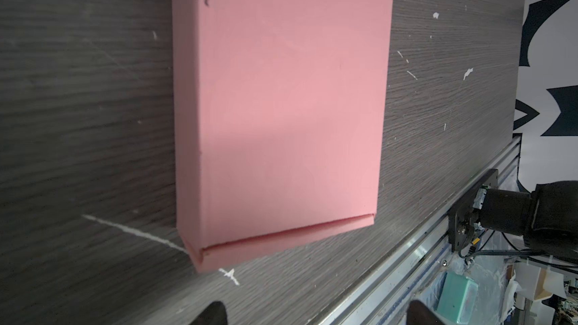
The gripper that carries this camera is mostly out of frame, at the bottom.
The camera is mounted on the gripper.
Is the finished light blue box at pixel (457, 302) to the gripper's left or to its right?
right

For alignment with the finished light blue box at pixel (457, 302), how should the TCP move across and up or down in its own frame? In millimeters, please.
right: 203 millimeters, down: 191 millimeters

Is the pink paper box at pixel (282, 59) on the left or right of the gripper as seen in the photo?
left

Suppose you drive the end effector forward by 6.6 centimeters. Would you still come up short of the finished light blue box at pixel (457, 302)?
yes

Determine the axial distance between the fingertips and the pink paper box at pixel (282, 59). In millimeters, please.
approx. 40 millimeters

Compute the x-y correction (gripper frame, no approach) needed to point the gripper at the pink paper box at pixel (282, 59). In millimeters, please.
left: 11 millimeters, up: 89 millimeters

